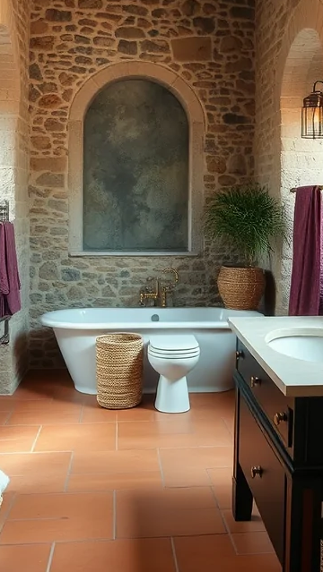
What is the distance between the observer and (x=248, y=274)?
5.14 m

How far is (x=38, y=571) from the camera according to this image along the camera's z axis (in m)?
2.55

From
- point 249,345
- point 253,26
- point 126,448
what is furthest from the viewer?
point 253,26

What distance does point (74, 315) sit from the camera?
5361 millimetres

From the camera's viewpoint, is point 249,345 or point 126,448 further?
point 126,448

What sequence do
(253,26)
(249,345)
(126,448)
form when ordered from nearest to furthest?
1. (249,345)
2. (126,448)
3. (253,26)

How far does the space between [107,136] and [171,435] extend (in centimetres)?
303

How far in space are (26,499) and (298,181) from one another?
304 centimetres

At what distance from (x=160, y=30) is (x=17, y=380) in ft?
11.0

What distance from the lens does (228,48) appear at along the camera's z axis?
556 cm

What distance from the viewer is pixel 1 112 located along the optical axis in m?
4.88

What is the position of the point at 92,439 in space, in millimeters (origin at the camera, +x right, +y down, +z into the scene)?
(-426, 957, 3929)

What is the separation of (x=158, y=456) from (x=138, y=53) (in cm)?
365

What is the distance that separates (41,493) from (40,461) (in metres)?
0.40

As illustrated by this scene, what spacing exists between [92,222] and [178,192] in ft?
2.86

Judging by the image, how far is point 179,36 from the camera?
217 inches

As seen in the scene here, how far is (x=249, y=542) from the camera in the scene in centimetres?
272

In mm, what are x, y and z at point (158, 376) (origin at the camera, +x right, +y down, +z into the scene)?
(-22, 699, 4837)

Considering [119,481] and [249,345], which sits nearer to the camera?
[249,345]

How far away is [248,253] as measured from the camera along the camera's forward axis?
5.55m

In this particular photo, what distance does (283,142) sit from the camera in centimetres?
469

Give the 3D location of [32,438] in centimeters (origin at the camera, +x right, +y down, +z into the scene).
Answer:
(-80, 95, 396)
